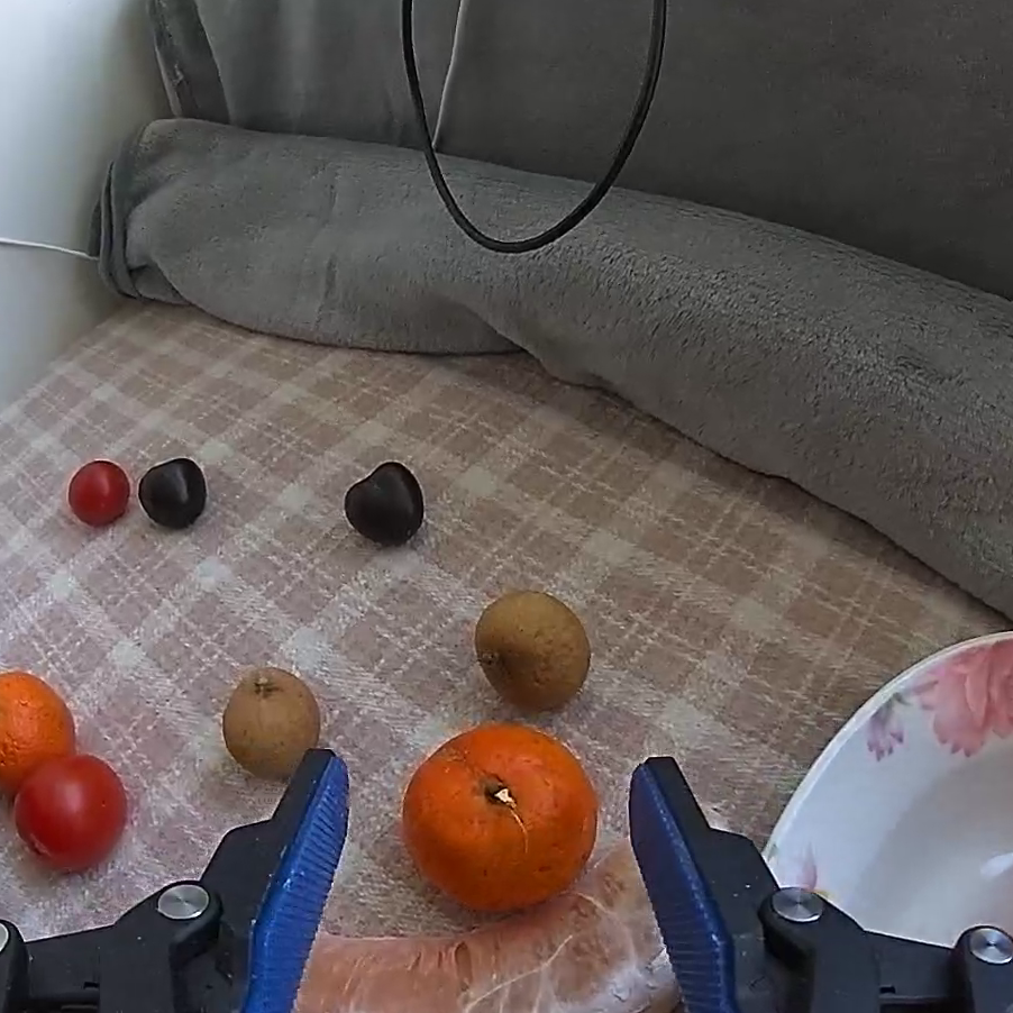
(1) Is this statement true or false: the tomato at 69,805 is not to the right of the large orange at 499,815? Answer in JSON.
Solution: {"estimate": "true"}
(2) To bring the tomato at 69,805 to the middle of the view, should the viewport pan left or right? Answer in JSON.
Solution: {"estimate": "left"}
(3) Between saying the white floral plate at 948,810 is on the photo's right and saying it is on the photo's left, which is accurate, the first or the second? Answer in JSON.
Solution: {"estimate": "the first"}
